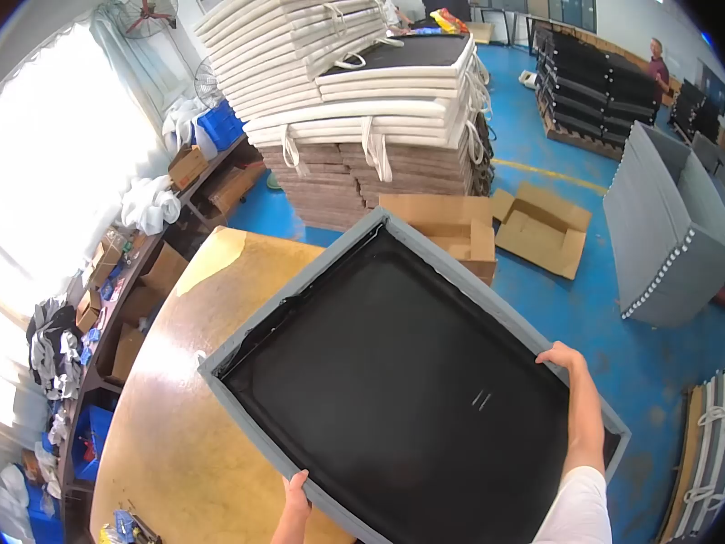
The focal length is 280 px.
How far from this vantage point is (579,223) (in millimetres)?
1454

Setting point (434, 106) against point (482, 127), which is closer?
point (434, 106)

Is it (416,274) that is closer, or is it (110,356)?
(416,274)

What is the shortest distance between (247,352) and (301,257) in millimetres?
398

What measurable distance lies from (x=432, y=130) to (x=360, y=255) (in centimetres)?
61.5

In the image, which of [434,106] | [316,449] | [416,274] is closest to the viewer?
[316,449]

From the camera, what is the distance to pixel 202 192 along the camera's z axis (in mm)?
2577

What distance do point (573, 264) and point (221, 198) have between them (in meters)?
2.885

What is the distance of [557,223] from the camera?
5.039 ft

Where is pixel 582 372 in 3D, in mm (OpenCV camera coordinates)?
(466, 203, 425)

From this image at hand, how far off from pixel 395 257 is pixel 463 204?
0.708 meters

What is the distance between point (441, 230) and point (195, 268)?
3.700 feet

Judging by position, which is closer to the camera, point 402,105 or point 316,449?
point 316,449

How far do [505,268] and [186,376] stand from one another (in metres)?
1.744

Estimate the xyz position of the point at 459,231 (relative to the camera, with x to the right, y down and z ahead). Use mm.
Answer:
(464, -196, 1282)

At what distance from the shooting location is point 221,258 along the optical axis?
0.985m

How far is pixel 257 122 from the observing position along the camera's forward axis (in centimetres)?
122.6

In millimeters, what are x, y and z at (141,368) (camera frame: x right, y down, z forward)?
(-868, 370, 799)

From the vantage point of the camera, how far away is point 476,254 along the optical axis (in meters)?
1.128

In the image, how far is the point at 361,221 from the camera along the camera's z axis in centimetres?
71.5

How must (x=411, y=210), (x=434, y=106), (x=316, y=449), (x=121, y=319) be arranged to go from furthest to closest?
(x=121, y=319)
(x=411, y=210)
(x=434, y=106)
(x=316, y=449)

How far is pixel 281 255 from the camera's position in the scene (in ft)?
3.019

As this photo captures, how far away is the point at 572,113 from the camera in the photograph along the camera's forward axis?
65.53 inches
